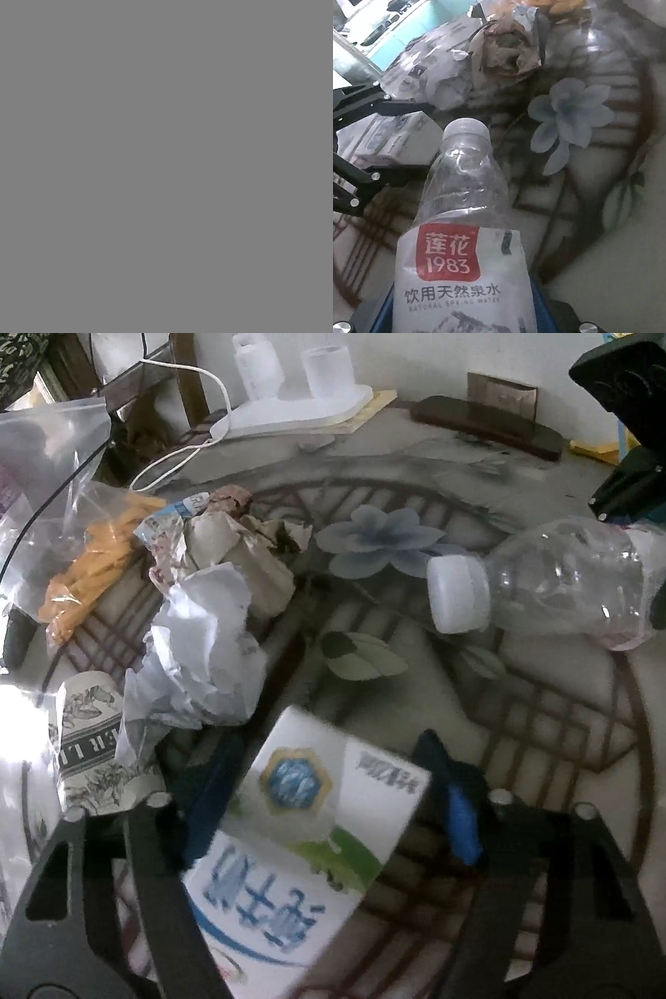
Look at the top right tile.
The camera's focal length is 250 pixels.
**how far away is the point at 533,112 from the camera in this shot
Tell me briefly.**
It's 208 millimeters away.

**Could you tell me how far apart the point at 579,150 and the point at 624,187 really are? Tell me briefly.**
Roughly 42 millimeters in a straight line.

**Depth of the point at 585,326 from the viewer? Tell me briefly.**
About 71 millimeters.

